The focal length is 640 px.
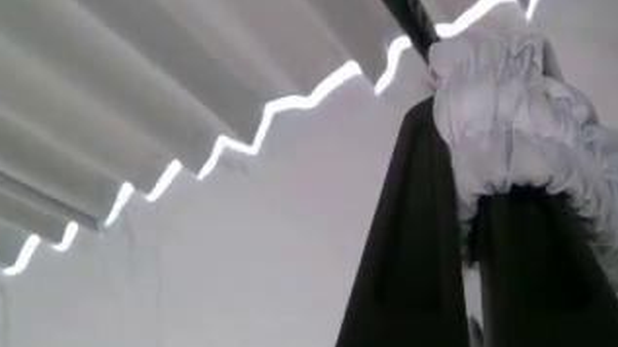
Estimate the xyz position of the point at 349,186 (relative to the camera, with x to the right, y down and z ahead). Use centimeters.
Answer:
(10.2, 2.9, 152.1)

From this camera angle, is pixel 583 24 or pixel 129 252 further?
pixel 129 252

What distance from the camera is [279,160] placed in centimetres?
167.0

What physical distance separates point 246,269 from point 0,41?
0.727m

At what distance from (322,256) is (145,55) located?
0.616m

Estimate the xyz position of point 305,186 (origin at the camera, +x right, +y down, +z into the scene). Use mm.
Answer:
(-4, 30, 1591)

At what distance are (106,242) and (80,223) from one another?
10.8 centimetres

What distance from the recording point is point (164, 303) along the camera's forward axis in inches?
64.85

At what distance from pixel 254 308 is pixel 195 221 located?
336 millimetres

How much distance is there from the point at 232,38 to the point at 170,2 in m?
0.167

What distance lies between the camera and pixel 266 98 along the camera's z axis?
1711mm

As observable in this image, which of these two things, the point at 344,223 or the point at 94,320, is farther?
the point at 94,320

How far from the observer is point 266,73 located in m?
1.639

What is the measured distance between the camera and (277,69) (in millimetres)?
1628

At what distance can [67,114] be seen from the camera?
5.255 ft

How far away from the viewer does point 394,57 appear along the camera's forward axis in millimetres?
1614

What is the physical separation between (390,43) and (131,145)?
724 millimetres

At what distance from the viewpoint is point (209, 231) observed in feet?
5.533

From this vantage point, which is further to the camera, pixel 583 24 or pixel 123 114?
pixel 123 114

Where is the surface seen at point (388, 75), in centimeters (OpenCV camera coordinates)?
(20.8, -25.3, 160.8)

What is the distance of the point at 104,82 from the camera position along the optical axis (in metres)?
1.543
